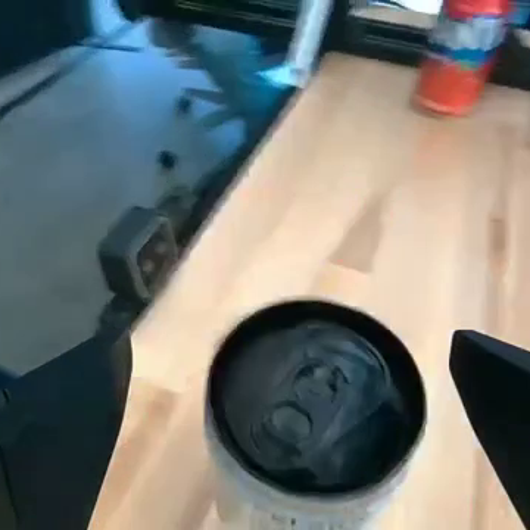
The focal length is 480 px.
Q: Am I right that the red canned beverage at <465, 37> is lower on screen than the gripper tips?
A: no
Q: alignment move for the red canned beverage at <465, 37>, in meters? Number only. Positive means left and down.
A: (-0.18, -0.10)
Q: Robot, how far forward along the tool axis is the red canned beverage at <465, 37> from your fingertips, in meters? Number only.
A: 0.39
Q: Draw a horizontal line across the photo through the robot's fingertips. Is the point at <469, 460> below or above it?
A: below
